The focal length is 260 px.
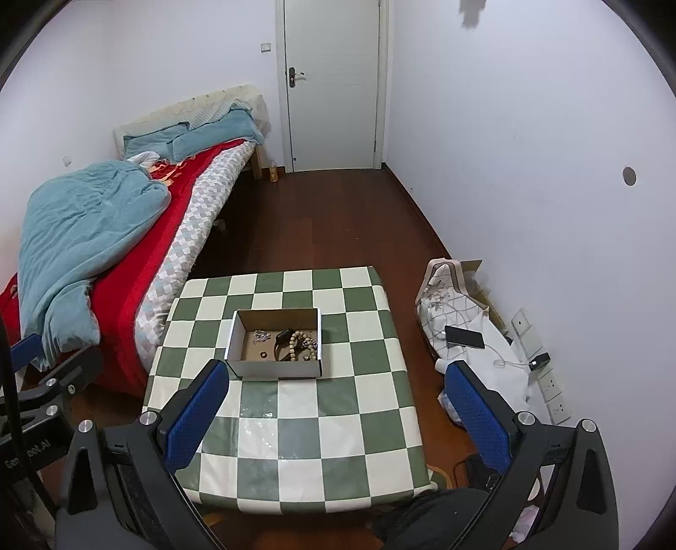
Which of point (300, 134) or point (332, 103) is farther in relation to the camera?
point (300, 134)

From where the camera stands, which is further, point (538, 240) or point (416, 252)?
point (416, 252)

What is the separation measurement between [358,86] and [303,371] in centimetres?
234.9

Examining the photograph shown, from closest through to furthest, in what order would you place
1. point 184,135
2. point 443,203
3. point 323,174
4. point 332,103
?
point 443,203 → point 184,135 → point 332,103 → point 323,174

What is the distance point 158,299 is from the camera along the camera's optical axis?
63.3 cm

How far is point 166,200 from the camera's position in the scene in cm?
91.9

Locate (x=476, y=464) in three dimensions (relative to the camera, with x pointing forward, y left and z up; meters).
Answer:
(0.667, -0.498, -0.628)

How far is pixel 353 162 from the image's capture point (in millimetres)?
2363

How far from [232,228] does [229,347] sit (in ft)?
4.705

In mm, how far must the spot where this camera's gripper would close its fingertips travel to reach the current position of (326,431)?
371

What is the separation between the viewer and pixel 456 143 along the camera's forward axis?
3.567 feet

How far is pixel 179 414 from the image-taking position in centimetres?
7.0

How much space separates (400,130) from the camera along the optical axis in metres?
1.782

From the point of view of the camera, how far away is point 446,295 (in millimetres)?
970

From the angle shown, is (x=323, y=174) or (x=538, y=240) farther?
(x=323, y=174)

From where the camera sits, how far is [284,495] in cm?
33.3

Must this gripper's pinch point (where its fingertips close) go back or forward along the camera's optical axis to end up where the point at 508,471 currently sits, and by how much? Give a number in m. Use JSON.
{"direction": "back", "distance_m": 0.083}

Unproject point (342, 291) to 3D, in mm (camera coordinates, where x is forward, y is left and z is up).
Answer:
(663, -16, -12)

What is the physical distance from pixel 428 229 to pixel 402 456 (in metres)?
1.466

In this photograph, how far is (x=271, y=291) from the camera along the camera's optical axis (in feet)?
2.174

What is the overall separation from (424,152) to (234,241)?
136.9cm

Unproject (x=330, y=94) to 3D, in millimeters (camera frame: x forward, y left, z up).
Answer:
(1833, 55, 1691)

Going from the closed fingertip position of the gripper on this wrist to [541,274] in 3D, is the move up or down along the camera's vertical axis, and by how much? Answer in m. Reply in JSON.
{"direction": "up", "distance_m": 0.078}

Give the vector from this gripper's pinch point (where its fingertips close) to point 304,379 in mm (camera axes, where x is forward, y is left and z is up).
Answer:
(368, 65, -148)

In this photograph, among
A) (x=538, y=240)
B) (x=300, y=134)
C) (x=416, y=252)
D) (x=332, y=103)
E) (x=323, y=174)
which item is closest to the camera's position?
(x=538, y=240)

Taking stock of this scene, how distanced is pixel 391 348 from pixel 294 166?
227.5 centimetres

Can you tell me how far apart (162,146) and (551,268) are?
8.865ft
